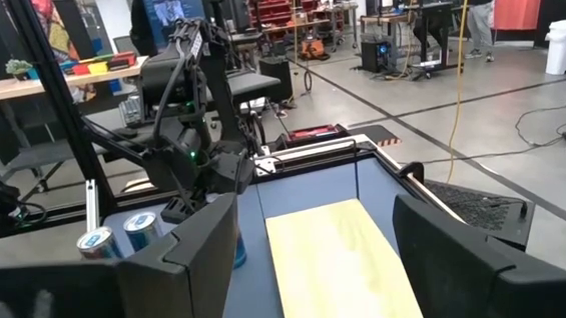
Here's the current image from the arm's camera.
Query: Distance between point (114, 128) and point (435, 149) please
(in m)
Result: 2.45
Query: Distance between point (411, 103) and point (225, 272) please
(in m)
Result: 4.13
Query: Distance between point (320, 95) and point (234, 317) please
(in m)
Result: 4.31
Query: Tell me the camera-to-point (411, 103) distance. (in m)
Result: 3.85
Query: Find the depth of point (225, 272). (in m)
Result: 0.09
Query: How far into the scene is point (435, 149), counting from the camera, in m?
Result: 2.76
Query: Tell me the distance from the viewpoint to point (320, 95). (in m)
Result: 4.62
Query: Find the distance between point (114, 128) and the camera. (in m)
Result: 1.32
